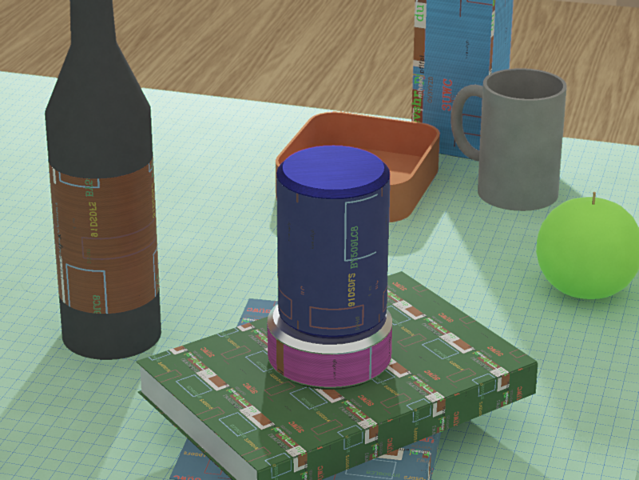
| depth offset the mug at x=516, y=137 relative to the book at x=342, y=424 | 0.36m |
| the can at x=332, y=241 distance to camera | 1.09m |
| nearest to cam (the point at x=201, y=213|the point at x=121, y=140) | the point at x=121, y=140 |
| the point at x=365, y=418 depth from viewpoint | 1.11m |
| the point at x=512, y=119 distance from lens | 1.45m |
| the point at x=58, y=474 distance from lens | 1.14m |
| the point at x=23, y=330 depth estimate | 1.31m |
| distance from the point at x=134, y=204 to the book at x=342, y=424 | 0.24m |
